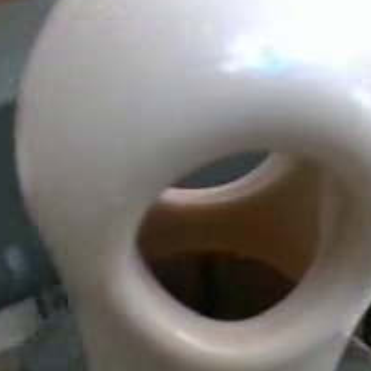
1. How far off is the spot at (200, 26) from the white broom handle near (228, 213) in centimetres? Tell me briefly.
I'd say 1.6 cm.
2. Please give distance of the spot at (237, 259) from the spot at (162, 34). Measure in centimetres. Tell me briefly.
It's about 2.1 cm.
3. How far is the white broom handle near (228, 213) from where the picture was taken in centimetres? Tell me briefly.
6.8 cm.
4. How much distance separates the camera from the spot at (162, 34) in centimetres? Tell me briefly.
Looks like 6.8 cm.
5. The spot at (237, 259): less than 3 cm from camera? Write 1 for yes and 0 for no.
0
